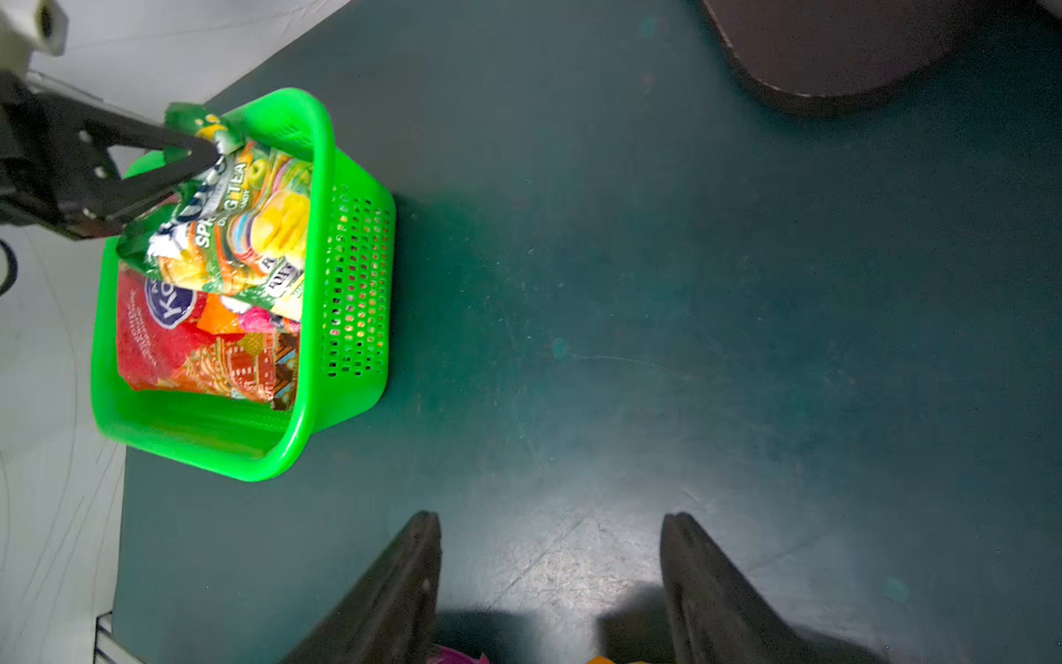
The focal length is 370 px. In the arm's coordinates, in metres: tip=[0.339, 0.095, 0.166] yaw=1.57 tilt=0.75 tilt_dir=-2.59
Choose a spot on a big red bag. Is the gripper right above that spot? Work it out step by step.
Big red bag: pixel (155, 340)
Where the gripper would land: (651, 451)
Offset right in the image: about -0.437 m
Offset up in the image: about 0.077 m
Image right, in the arm's axes = (cos(yaw), sin(yaw)) = (cos(1.57), sin(1.57)) = (0.001, 1.000)
Image up, in the arm's axes = (-sin(yaw), cos(yaw)) = (-1.000, 0.001)
Move = offset right * image right + offset up * image up = -0.437 * (0.001, 1.000) + 0.077 * (-1.000, 0.001) = (-0.077, -0.437) m
New position = tip + move = (0.339, 0.095) + (-0.077, -0.437) = (0.262, -0.342) m
Distance to move = sqrt((-0.077)^2 + (-0.437)^2) = 0.444 m
Lined up (within 0.02 m)? 0.444 >= 0.02, so no
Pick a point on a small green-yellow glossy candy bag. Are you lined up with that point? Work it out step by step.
Small green-yellow glossy candy bag: pixel (253, 231)
Where the gripper would land: (651, 451)
Offset right in the image: about -0.257 m
Offset up in the image: about 0.142 m
Image right, in the arm's axes = (cos(yaw), sin(yaw)) = (cos(1.57), sin(1.57)) = (0.001, 1.000)
Image up, in the arm's axes = (-sin(yaw), cos(yaw)) = (-1.000, 0.001)
Move = offset right * image right + offset up * image up = -0.257 * (0.001, 1.000) + 0.142 * (-1.000, 0.001) = (-0.142, -0.257) m
New position = tip + move = (0.339, 0.095) + (-0.142, -0.257) = (0.197, -0.162) m
Distance to move = sqrt((-0.142)^2 + (-0.257)^2) = 0.294 m
Lined up (within 0.02 m)? 0.294 >= 0.02, so no
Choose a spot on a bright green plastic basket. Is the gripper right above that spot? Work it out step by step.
Bright green plastic basket: pixel (357, 275)
Where the gripper would land: (651, 451)
Offset right in the image: about -0.210 m
Offset up in the image: about 0.118 m
Image right, in the arm's axes = (cos(yaw), sin(yaw)) = (cos(1.57), sin(1.57)) = (0.001, 1.000)
Image up, in the arm's axes = (-sin(yaw), cos(yaw)) = (-1.000, 0.001)
Move = offset right * image right + offset up * image up = -0.210 * (0.001, 1.000) + 0.118 * (-1.000, 0.001) = (-0.118, -0.210) m
New position = tip + move = (0.339, 0.095) + (-0.118, -0.210) = (0.221, -0.115) m
Distance to move = sqrt((-0.118)^2 + (-0.210)^2) = 0.241 m
Lined up (within 0.02 m)? 0.241 >= 0.02, so no
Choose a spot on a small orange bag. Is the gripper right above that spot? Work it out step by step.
Small orange bag: pixel (217, 315)
Where the gripper would land: (651, 451)
Offset right in the image: about -0.360 m
Offset up in the image: about 0.096 m
Image right, in the arm's axes = (cos(yaw), sin(yaw)) = (cos(1.57), sin(1.57)) = (0.001, 1.000)
Image up, in the arm's axes = (-sin(yaw), cos(yaw)) = (-1.000, 0.001)
Move = offset right * image right + offset up * image up = -0.360 * (0.001, 1.000) + 0.096 * (-1.000, 0.001) = (-0.096, -0.360) m
New position = tip + move = (0.339, 0.095) + (-0.096, -0.360) = (0.243, -0.265) m
Distance to move = sqrt((-0.096)^2 + (-0.360)^2) = 0.373 m
Lined up (within 0.02 m)? 0.373 >= 0.02, so no
